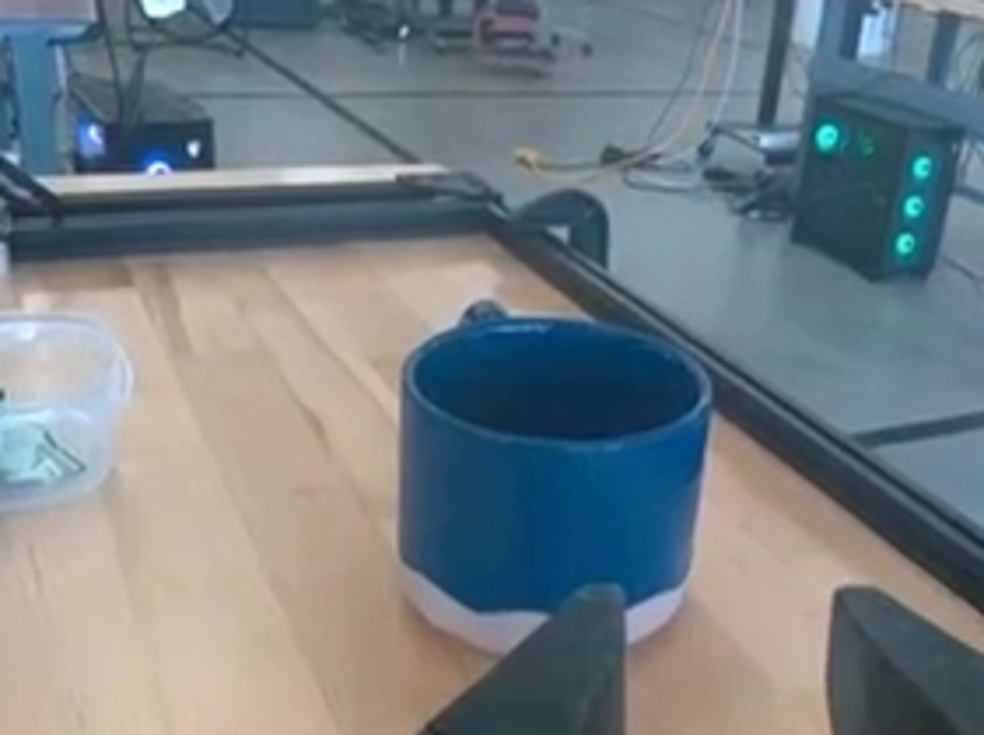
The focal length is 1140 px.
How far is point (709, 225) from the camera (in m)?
3.710
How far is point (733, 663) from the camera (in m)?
0.375
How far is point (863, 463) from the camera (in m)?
0.487
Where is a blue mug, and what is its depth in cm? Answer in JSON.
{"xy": [555, 404], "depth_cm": 41.3}
